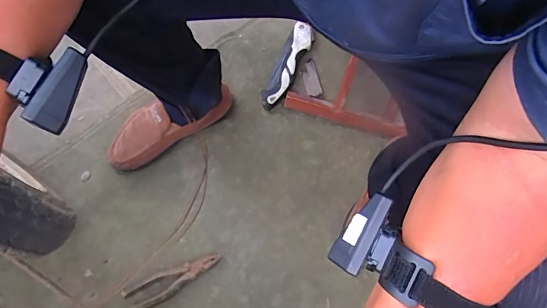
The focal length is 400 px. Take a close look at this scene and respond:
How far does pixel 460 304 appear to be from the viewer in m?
0.27

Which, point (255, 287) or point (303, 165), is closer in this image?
point (255, 287)

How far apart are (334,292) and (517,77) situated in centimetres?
55.6

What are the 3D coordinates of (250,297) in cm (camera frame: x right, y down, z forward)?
(-3.9, 24.5, 70.0)

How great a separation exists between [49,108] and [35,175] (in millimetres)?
486

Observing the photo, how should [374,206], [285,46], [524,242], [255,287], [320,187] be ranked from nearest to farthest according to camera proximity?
1. [524,242]
2. [374,206]
3. [255,287]
4. [320,187]
5. [285,46]

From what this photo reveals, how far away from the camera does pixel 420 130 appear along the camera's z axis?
0.41m

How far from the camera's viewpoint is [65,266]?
703 millimetres

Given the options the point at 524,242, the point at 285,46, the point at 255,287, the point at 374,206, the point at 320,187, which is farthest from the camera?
the point at 285,46

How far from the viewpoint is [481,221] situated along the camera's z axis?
0.26 m

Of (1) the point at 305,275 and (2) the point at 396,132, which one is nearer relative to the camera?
(1) the point at 305,275

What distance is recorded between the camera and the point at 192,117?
63.3 cm

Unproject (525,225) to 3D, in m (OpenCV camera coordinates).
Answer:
(0.160, 0.045, 0.250)

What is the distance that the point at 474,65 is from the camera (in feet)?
1.14

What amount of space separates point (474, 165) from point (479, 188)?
16 millimetres

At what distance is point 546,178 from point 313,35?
696 millimetres

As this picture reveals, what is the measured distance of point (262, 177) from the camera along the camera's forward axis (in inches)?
30.32

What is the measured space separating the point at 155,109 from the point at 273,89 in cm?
24.0

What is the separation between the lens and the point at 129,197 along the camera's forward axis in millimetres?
756

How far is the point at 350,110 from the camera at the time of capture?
2.604ft

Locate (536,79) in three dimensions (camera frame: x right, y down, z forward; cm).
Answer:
(14.5, -4.1, 21.2)

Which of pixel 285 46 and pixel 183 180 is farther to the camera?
pixel 285 46

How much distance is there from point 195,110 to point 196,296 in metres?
0.32
